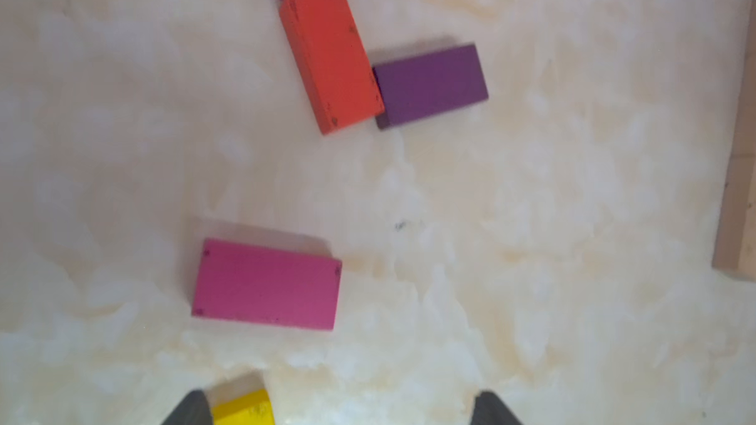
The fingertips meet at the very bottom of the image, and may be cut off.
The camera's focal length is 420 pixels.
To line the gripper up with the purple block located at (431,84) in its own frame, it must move 31 mm up.
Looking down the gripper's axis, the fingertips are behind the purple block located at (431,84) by 144 mm.
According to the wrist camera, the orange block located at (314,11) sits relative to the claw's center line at 63 mm up.
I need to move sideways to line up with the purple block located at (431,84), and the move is 45 mm to the right.
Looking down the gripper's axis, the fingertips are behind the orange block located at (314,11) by 141 mm.
